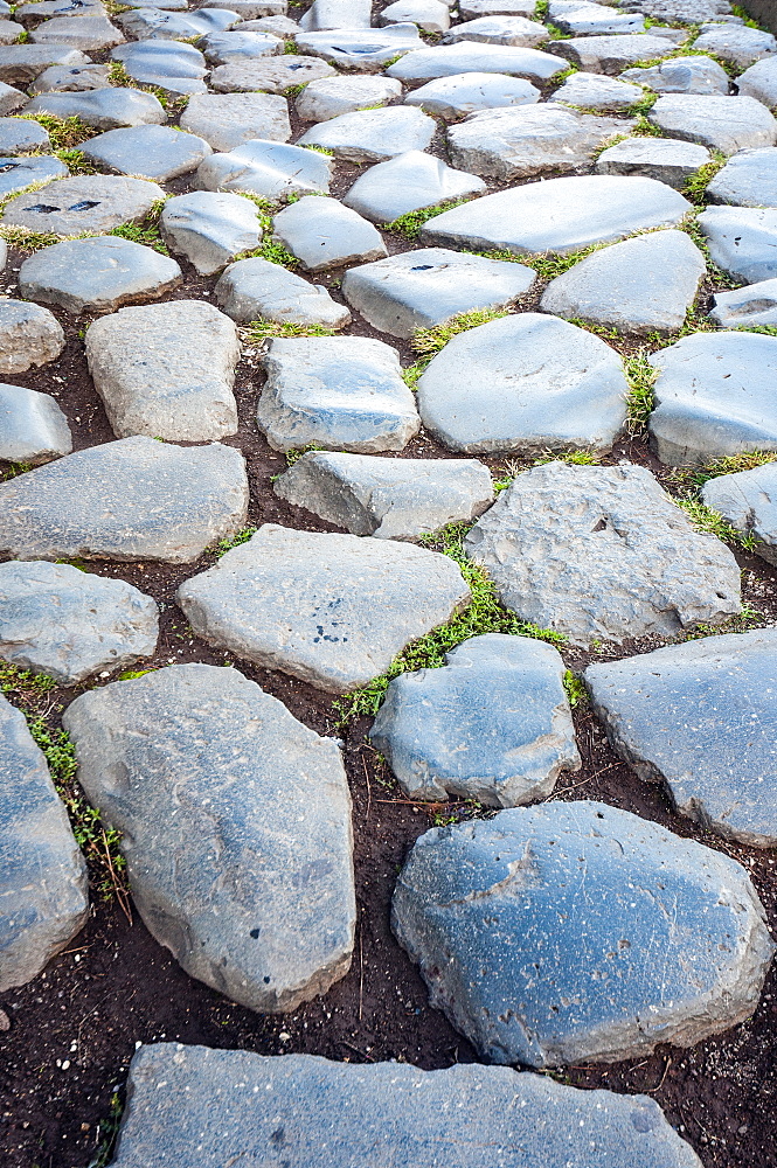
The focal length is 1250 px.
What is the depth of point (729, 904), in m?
1.682
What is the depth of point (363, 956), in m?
1.687
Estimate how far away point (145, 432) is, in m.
2.380
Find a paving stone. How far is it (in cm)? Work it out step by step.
Position in the image: (227, 828)
Edges: (143, 679), (318, 994)
Size in pixels = sqrt((318 - 143)^2 + (994 - 679)^2) = 360 px
True size ≈ 50.0 cm
Distance from the camera = focal length * true size / size in pixels = 1250 * 50.0 / 360 = 173.6 cm
